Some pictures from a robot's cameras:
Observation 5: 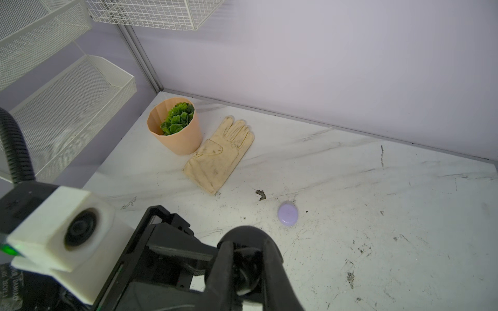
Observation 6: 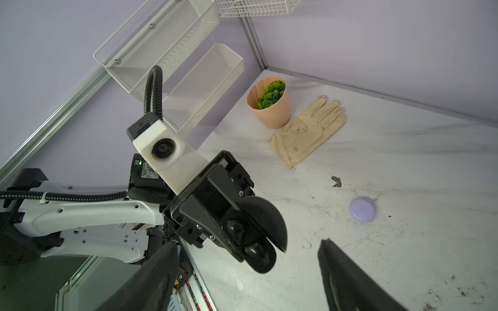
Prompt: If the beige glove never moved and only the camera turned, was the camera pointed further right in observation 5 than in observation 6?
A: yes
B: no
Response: A: yes

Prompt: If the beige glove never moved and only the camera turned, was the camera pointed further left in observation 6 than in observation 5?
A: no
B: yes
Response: B: yes

